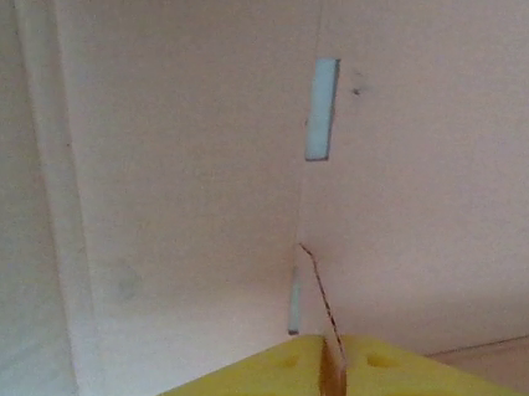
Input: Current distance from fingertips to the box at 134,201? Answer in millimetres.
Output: It measures 48 millimetres.
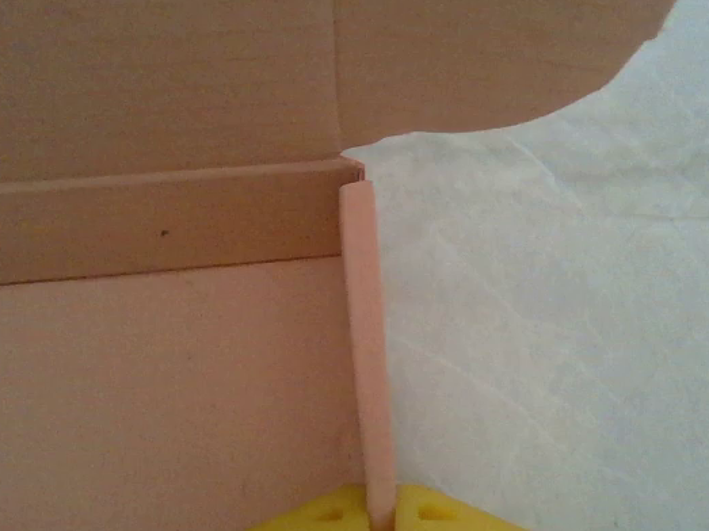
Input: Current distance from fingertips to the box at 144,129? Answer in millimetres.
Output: It measures 77 millimetres.
